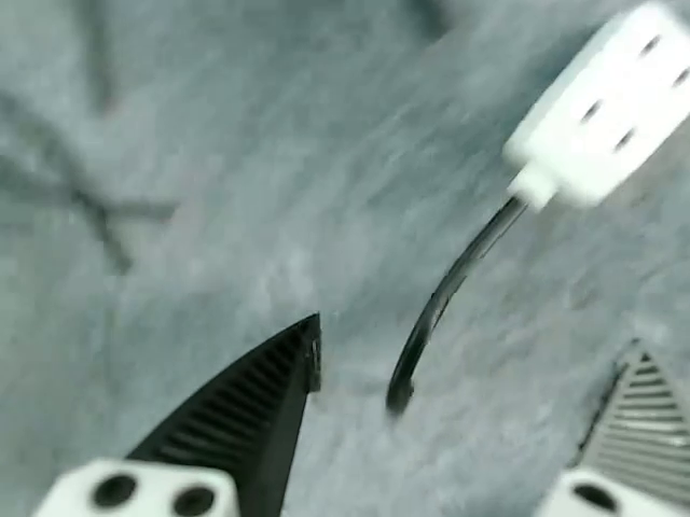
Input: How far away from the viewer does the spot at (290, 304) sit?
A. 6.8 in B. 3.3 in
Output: A.
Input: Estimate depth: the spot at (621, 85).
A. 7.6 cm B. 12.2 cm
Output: B.
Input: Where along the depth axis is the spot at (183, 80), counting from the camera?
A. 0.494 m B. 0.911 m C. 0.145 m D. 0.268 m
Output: C.
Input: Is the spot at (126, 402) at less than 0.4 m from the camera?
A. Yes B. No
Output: A.
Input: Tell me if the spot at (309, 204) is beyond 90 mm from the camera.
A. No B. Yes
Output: B.
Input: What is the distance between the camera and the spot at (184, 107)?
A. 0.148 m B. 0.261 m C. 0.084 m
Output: A.
